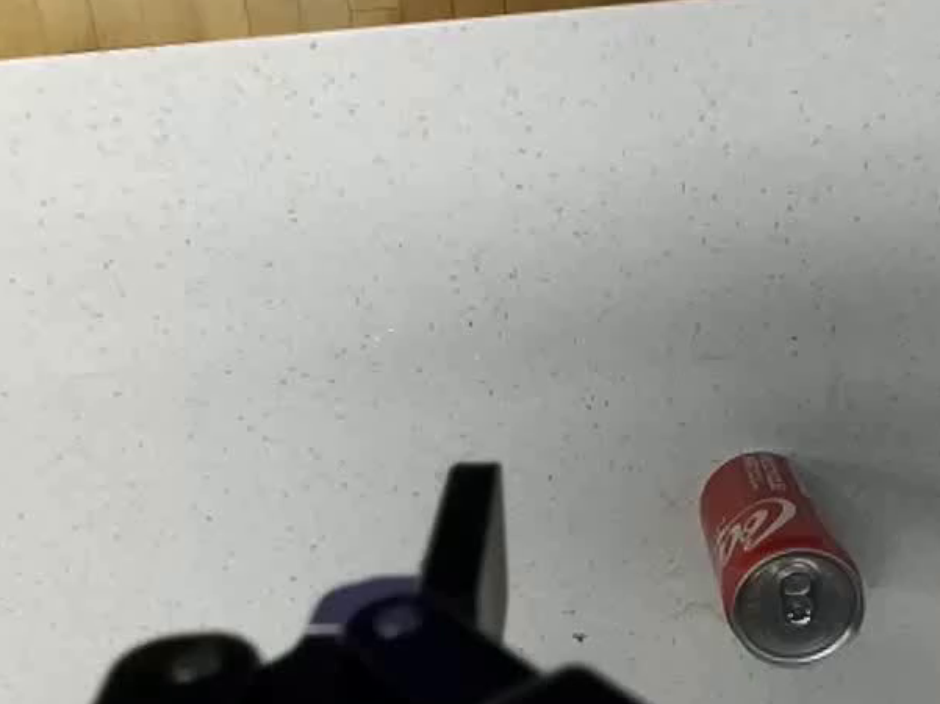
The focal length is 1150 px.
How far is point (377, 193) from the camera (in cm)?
49.9
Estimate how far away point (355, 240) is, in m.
0.51
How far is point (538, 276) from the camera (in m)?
0.51
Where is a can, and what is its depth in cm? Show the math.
Pixel: (790, 582)
Endpoints: (722, 593), (824, 527)
Apparent span = √((824 - 722)² + (593 - 527)²) = 121 px
True span ≈ 4.9 cm
Distance = focal length · true span / apparent span = 1150 · 4.9 / 121 = 46.6 cm
